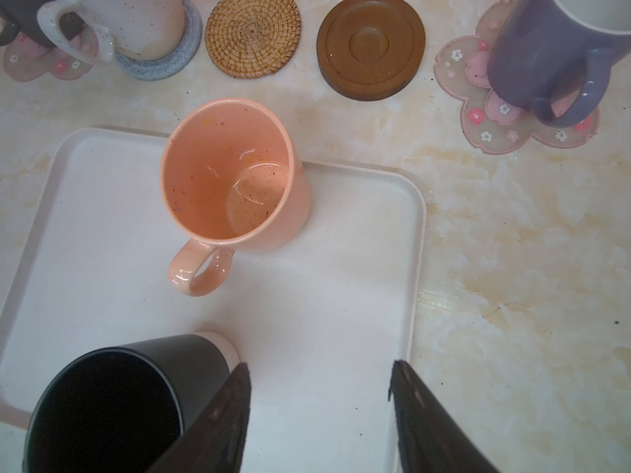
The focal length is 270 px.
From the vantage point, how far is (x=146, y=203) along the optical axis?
0.273 metres

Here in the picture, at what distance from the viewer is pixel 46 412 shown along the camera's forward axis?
0.149m

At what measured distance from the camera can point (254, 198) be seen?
25.2 cm

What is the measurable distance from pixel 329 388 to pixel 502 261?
182 millimetres

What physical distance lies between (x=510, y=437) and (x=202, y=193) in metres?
0.303

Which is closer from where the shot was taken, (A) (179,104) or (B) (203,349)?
(B) (203,349)

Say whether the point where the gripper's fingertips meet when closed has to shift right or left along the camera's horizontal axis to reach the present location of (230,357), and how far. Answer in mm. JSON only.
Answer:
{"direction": "left", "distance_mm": 73}

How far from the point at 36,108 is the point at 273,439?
42.6 cm

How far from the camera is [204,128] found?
18.3 centimetres

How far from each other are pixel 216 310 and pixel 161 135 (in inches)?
7.33

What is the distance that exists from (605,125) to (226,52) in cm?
37.9

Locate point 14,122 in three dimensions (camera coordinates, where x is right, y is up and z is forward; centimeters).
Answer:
(-35.2, 12.4, 30.9)

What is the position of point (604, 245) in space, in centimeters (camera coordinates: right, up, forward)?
(24.7, -0.7, 22.4)

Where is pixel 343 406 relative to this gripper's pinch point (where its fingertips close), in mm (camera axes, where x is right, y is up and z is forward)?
(22, -85, 129)

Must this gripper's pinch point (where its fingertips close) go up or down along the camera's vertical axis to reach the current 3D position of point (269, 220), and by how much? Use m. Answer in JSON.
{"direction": "up", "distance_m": 0.057}

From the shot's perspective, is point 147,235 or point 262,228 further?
point 147,235

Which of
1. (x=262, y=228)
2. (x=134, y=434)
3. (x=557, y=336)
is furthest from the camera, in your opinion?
(x=557, y=336)

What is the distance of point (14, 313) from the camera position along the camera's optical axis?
0.268m

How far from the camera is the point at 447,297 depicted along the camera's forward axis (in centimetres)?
23.1

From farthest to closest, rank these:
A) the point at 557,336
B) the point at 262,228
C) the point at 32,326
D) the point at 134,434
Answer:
the point at 32,326, the point at 557,336, the point at 134,434, the point at 262,228

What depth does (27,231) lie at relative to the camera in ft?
0.933

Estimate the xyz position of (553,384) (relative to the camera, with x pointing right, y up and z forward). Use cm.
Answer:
(19.1, -11.1, 21.4)

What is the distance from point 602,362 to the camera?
21.2 cm

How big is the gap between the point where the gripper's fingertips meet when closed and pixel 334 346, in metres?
0.144

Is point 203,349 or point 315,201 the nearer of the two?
point 203,349

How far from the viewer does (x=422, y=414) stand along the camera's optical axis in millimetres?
76

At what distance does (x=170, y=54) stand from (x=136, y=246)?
0.206 m
